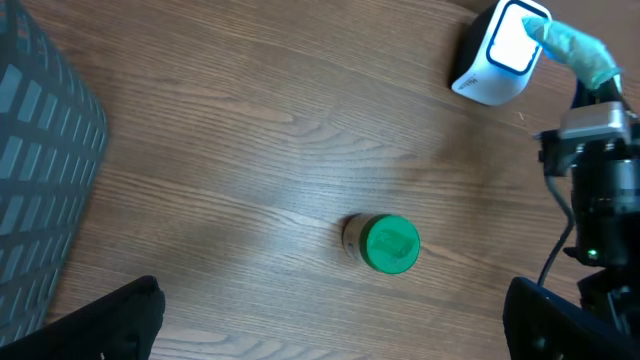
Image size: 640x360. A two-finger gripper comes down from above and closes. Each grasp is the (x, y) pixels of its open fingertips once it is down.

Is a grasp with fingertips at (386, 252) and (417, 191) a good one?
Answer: No

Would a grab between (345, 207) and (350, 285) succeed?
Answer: No

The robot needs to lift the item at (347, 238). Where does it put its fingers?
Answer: [[375, 278], [390, 207]]

